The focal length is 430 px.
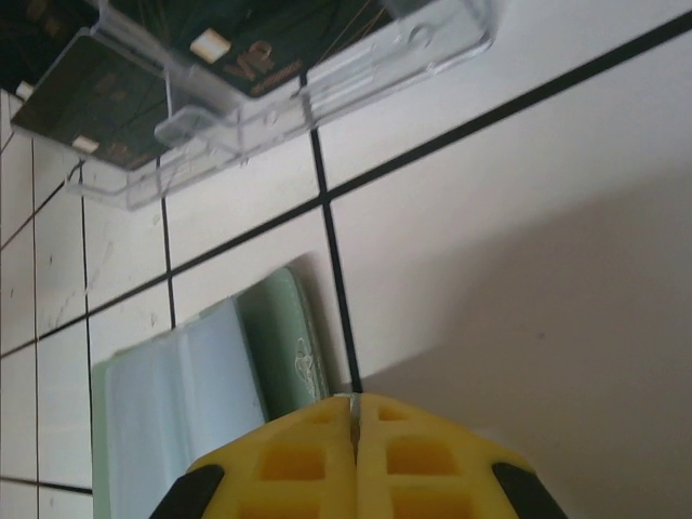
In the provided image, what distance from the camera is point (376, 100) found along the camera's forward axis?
0.414ft

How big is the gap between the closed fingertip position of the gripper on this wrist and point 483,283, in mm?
44

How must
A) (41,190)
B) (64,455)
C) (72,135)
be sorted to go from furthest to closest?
(41,190) → (64,455) → (72,135)

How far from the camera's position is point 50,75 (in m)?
0.152

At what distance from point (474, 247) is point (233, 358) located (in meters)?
0.089

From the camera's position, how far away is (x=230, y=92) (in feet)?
0.550

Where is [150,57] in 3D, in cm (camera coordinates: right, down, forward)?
(-6.8, -7.2, 14.8)

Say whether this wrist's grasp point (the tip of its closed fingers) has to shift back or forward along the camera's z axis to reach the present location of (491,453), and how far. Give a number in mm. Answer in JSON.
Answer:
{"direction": "back", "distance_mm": 27}

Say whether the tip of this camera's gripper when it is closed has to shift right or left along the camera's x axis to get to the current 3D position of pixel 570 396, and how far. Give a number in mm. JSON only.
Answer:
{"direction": "right", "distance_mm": 45}

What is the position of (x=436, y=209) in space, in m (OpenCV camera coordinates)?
(0.024, -0.014, 0.112)

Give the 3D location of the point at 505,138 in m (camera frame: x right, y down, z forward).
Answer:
(0.038, -0.030, 0.101)

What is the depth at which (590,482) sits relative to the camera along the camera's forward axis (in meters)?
0.086

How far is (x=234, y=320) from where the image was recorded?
14.7 centimetres

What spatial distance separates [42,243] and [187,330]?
0.754ft

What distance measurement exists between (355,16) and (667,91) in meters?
0.082

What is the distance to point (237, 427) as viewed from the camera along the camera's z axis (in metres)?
0.143

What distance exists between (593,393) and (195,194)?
16.4cm

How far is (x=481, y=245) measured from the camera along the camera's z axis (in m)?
0.103

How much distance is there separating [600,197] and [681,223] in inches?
0.58

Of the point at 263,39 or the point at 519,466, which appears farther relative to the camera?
the point at 263,39

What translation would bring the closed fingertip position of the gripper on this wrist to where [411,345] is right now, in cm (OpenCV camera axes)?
(1.6, -1.3, 2.1)

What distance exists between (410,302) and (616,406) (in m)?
0.051

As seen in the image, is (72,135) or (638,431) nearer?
(638,431)

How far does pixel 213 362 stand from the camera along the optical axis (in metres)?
0.154

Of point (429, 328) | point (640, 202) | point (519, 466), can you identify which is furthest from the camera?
point (429, 328)

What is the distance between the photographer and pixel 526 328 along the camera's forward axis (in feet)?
0.314
